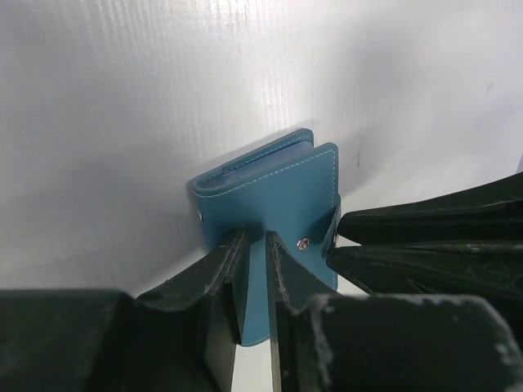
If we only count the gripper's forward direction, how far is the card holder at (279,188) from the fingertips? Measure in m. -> The card holder at (279,188) is 0.02 meters ahead.
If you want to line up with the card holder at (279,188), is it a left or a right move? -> That's right.
